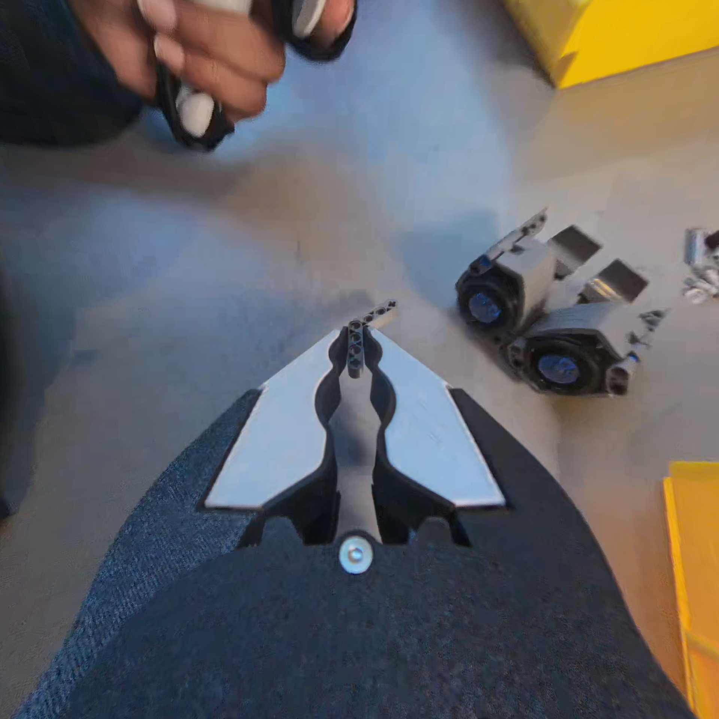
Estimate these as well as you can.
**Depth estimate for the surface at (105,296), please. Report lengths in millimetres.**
191 millimetres

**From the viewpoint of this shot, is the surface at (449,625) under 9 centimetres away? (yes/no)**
yes

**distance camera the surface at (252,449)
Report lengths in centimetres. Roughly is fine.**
7 centimetres

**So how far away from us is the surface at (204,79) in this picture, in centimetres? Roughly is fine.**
15 centimetres

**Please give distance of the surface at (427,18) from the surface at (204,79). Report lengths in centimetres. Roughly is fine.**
21 centimetres

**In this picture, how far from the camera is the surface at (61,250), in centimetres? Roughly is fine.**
20 centimetres

